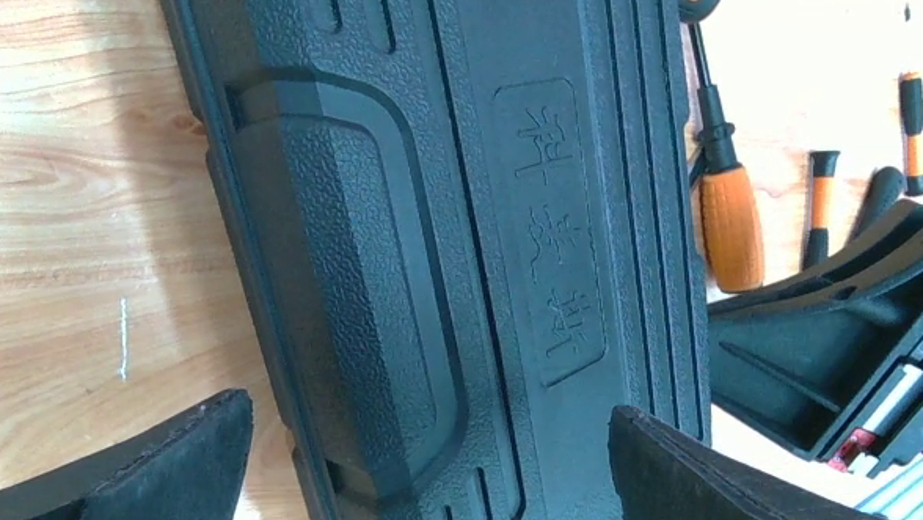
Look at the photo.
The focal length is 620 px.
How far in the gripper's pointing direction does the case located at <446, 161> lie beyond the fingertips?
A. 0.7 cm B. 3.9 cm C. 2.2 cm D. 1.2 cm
B. 3.9 cm
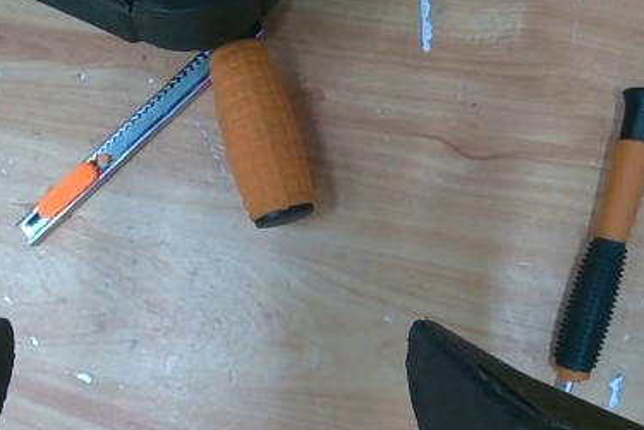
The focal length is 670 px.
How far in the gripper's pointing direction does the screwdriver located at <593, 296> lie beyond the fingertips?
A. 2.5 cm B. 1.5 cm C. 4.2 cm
C. 4.2 cm
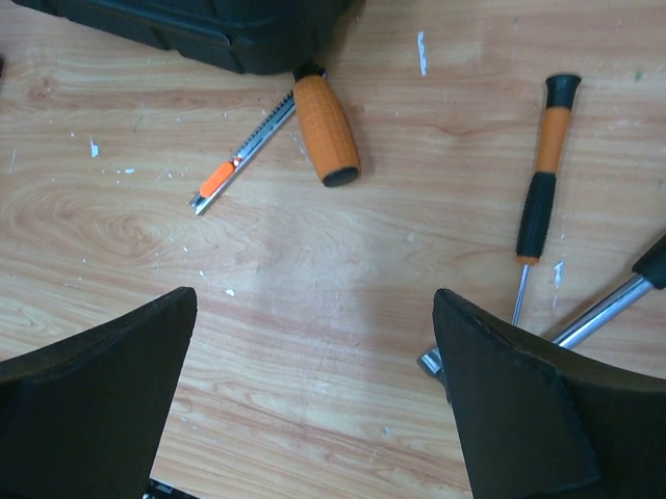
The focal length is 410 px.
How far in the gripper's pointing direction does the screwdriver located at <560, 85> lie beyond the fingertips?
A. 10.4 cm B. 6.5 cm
A. 10.4 cm
